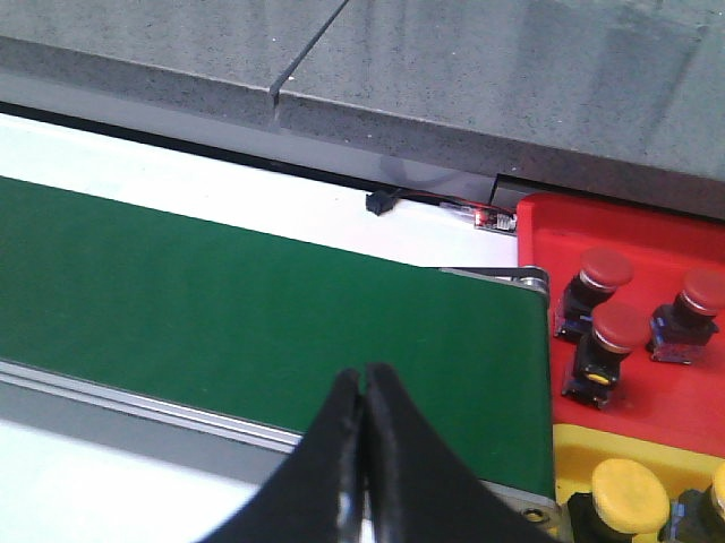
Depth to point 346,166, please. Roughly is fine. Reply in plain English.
It's about 58 centimetres away.
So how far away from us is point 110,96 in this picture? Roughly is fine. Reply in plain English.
Its depth is about 58 centimetres.
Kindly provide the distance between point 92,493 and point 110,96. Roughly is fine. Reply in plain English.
41 centimetres or so.
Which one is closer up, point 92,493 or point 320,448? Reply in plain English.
Point 320,448 is closest.
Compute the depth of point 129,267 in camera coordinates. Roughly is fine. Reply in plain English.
Estimated at 38 centimetres.
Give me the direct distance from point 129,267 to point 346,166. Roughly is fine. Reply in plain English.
Straight line: 27 centimetres.
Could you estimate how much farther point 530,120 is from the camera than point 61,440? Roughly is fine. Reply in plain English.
17 centimetres.
